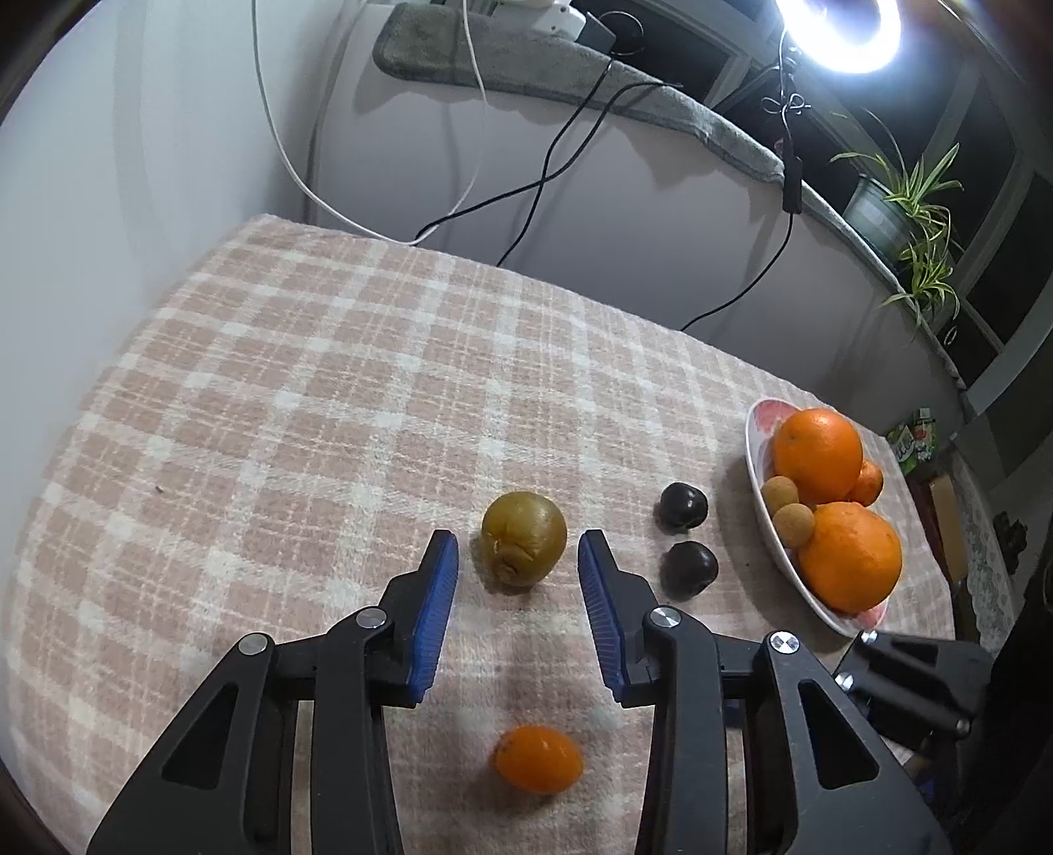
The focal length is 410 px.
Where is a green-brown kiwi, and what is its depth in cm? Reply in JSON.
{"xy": [522, 546], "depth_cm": 13.4}
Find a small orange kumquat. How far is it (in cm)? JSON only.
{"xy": [538, 757], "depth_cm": 9.5}
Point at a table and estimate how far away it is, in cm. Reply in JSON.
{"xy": [296, 394], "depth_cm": 16.1}
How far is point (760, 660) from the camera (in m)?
0.062
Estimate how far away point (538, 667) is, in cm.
12.9
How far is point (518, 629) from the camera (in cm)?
13.7
